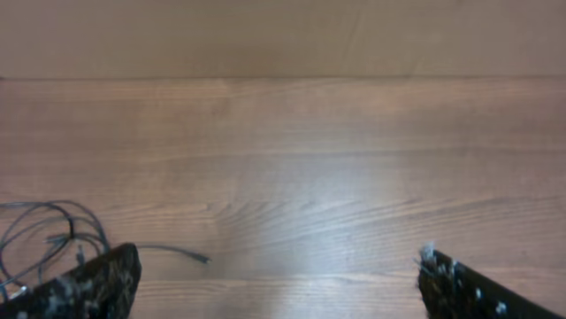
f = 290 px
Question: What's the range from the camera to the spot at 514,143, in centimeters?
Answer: ~55.7 centimeters.

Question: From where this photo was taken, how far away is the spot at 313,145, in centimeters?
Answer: ~54.2 centimeters.

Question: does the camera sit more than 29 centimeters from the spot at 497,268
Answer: Yes.

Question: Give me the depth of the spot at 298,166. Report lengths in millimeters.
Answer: ~528 millimeters.

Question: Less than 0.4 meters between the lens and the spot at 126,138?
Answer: No.

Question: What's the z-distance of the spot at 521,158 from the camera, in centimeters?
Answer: ~54.7 centimeters.

